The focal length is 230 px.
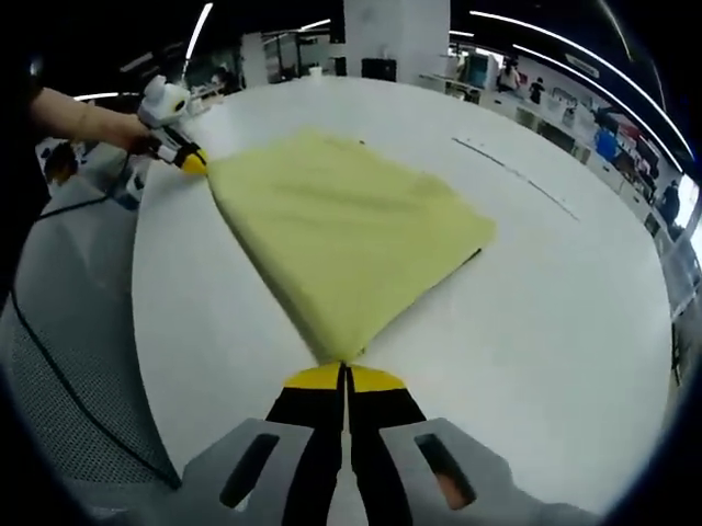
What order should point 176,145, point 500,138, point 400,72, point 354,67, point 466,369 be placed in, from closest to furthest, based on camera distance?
point 466,369, point 176,145, point 500,138, point 400,72, point 354,67

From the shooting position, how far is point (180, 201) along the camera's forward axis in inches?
10.89

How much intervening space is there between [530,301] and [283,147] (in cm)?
39.2

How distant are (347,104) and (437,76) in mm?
2174

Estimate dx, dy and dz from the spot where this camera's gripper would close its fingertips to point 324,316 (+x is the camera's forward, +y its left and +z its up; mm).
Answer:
(22, 26, 21)

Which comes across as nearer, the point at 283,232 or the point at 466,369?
the point at 466,369

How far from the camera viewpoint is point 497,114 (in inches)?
25.43

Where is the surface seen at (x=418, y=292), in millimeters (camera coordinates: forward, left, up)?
(154, -49, -19)

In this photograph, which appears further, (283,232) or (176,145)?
(176,145)

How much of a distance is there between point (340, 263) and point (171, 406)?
0.176 meters

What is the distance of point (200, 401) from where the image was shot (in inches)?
4.59

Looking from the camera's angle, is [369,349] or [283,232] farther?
[283,232]

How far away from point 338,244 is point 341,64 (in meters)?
3.868

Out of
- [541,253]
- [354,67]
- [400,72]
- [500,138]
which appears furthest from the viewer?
[354,67]

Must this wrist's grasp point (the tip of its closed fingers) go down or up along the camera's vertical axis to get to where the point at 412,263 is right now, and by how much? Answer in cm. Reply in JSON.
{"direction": "up", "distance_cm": 5.6}

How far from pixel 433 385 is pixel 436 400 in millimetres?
11

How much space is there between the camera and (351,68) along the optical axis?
2411 millimetres

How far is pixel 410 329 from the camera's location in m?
0.152

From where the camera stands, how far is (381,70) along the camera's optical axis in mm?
1940

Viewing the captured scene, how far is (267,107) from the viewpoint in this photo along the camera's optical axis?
61.6 centimetres

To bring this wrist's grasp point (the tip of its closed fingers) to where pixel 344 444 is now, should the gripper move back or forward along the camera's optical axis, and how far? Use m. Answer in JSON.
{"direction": "back", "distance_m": 0.025}

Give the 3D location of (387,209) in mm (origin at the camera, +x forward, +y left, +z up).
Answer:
(217, -39, 52)

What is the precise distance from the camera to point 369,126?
0.416 metres

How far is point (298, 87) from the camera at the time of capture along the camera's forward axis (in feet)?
2.999

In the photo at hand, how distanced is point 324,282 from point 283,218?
9.1 cm

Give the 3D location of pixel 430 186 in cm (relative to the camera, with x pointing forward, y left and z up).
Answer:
(24.1, -9.5, 8.7)

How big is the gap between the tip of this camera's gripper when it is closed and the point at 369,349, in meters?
0.017
